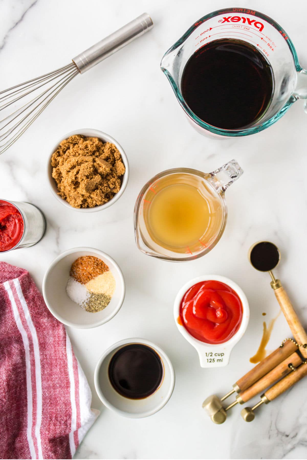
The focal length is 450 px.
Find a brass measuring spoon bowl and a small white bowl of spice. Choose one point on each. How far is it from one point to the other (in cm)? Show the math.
Brass measuring spoon bowl: at (265, 258), depth: about 49.4 cm
Small white bowl of spice: at (87, 170), depth: about 43.1 cm
Gap across the image: about 20.4 cm
Depth gap = 49.4 - 43.1 = 6.3 cm
Total distance = sqrt(gap across the image^2 + depth gap^2) = sqrt(20.4^2 + 6.3^2) = 21.4 cm
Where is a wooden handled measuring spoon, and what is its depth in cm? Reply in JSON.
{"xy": [249, 381], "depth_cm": 49.8}
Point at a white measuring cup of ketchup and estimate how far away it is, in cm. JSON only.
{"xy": [213, 349], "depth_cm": 46.5}
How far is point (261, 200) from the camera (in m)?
0.501
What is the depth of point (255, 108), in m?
0.447
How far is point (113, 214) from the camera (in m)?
0.504
